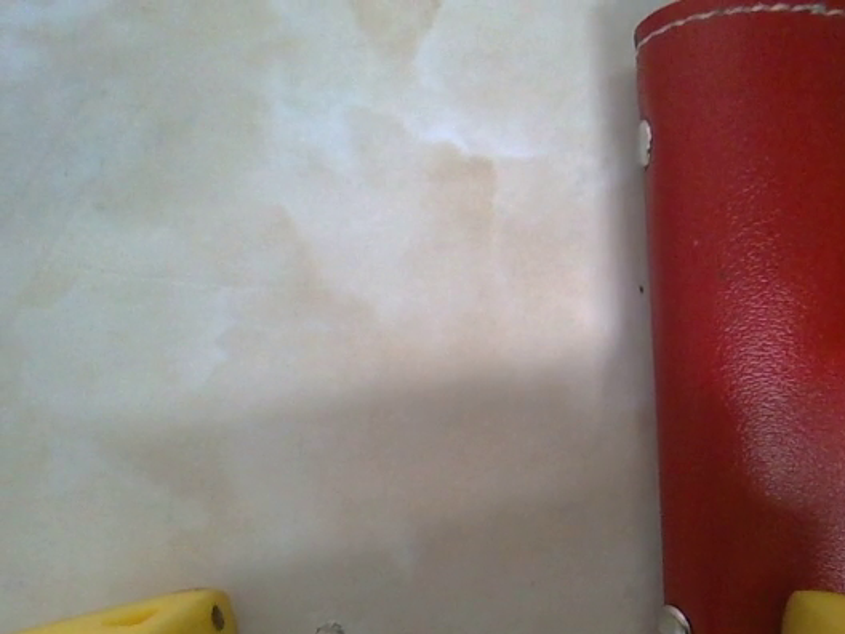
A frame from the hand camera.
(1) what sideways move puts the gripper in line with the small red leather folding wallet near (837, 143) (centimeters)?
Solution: Approximately 4.6 cm right.
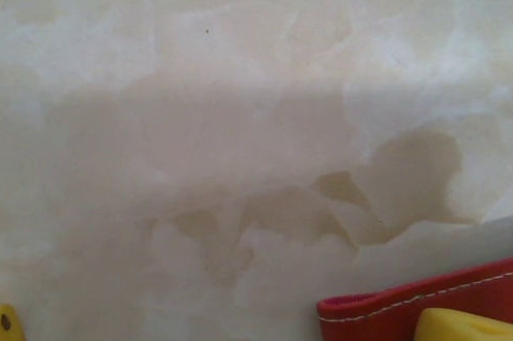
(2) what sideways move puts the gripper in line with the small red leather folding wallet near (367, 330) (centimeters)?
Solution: Approximately 3.5 cm right.
